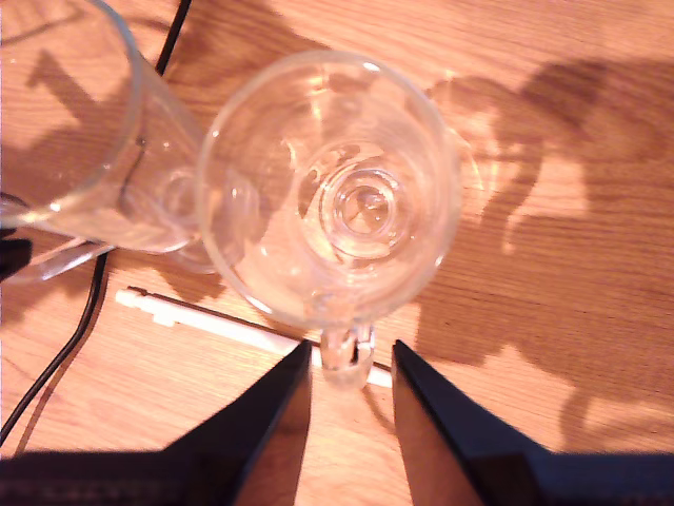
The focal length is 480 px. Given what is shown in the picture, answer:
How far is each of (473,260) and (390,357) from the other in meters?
0.058

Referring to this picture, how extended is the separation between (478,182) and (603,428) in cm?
11.9

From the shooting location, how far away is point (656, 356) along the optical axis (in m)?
0.204

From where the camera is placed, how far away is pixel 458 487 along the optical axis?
7.8cm

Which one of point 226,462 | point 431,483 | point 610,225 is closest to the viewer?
point 226,462

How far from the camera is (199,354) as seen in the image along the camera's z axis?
0.772 feet

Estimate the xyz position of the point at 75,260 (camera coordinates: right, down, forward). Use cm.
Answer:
(-13.5, 0.4, 24.3)

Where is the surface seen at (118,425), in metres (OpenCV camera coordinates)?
(-0.113, 0.087, 0.243)

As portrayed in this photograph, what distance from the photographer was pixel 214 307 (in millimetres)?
234

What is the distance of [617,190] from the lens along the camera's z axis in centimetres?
20.5

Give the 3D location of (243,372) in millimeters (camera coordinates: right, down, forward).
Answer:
(-48, 58, 232)

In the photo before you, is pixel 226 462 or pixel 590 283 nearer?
pixel 226 462

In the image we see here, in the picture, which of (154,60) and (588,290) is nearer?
(588,290)

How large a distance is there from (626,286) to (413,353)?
0.437ft

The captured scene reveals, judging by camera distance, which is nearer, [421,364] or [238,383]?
[421,364]

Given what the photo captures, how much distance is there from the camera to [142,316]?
9.43 inches

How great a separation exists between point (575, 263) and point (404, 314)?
77 millimetres

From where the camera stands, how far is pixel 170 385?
0.238m

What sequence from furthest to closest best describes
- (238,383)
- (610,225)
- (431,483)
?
(238,383)
(610,225)
(431,483)

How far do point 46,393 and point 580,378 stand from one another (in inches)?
10.22

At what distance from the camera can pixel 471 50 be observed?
8.35 inches

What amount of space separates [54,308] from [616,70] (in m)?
0.287

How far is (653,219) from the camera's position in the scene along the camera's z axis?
203mm
